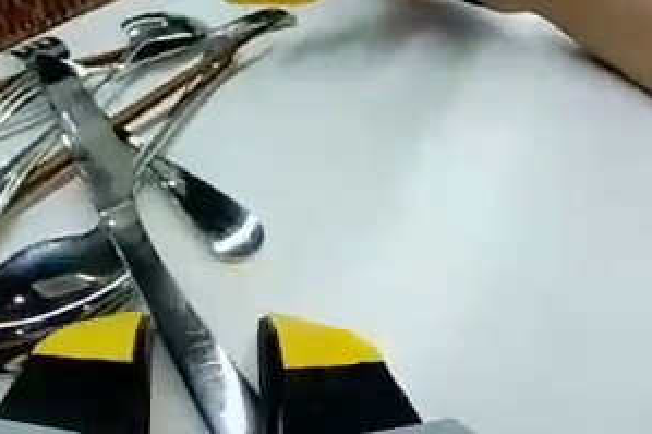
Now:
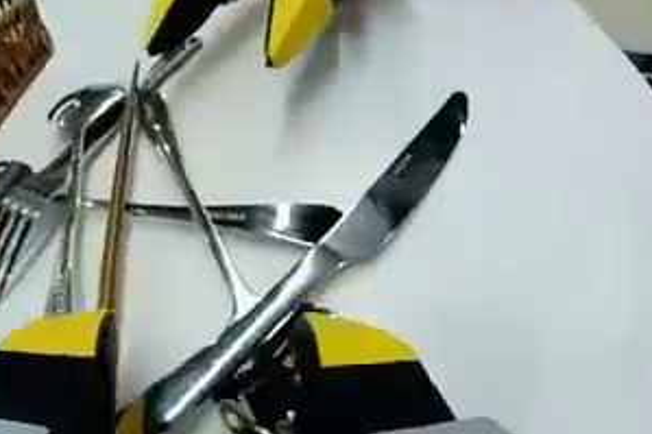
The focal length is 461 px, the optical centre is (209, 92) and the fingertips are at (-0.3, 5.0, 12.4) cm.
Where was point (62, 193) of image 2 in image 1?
[86, 88]
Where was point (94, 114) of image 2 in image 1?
[160, 37]
